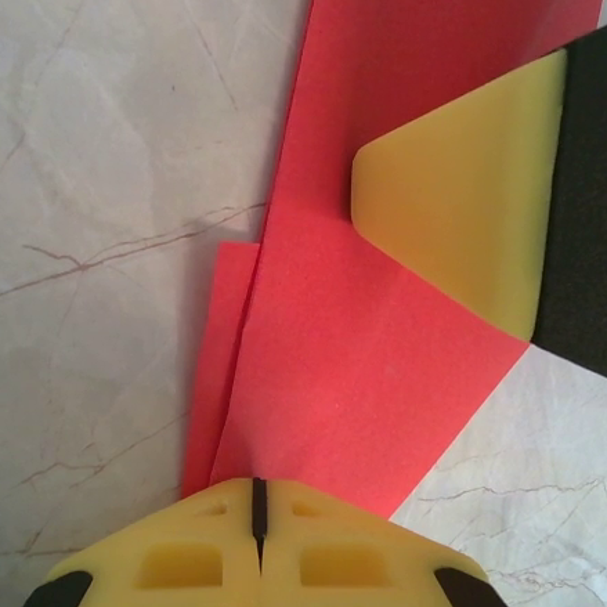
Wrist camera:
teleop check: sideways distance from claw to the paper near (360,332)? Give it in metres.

right: 0.019 metres

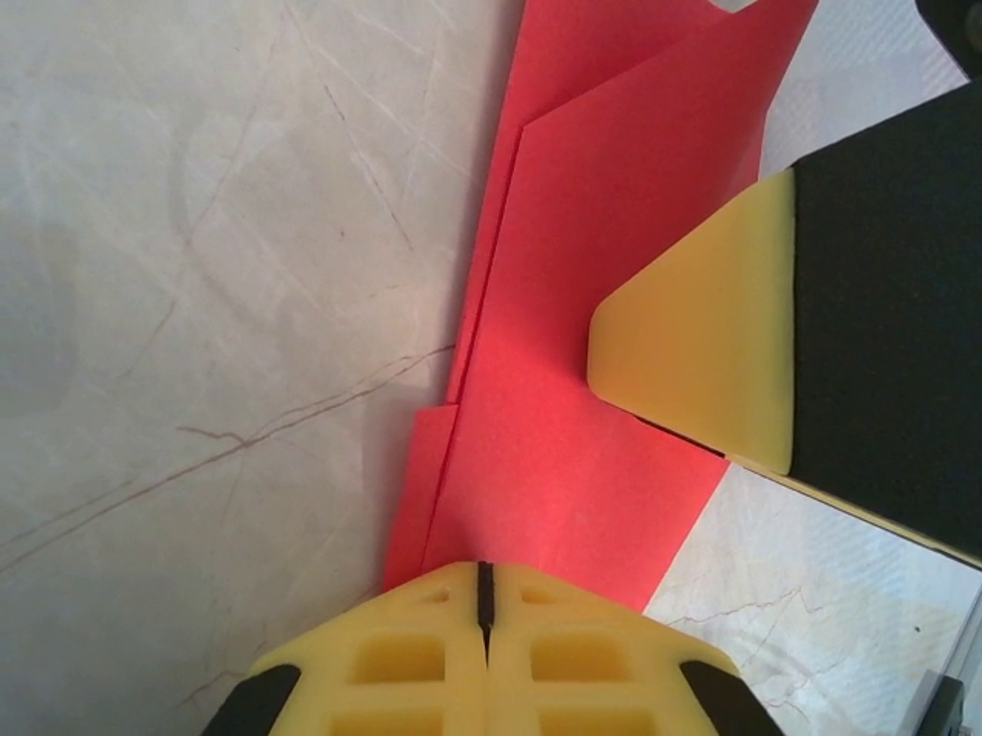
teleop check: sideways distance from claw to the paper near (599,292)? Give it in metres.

right: 0.020 metres

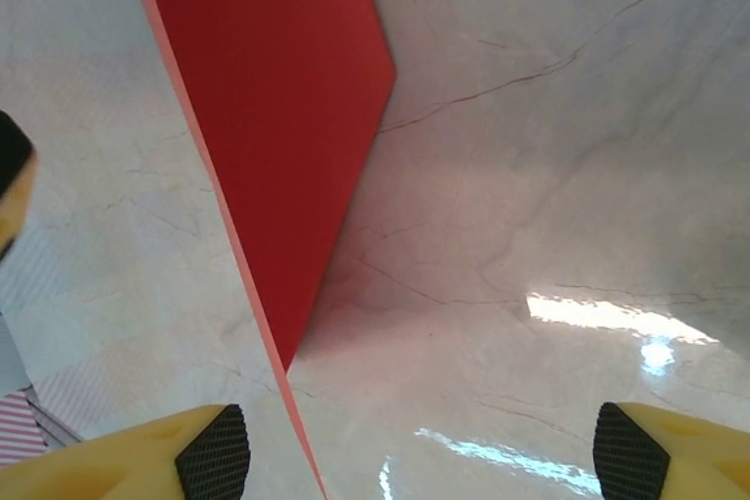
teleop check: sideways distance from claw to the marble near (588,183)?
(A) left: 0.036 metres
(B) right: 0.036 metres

(B)

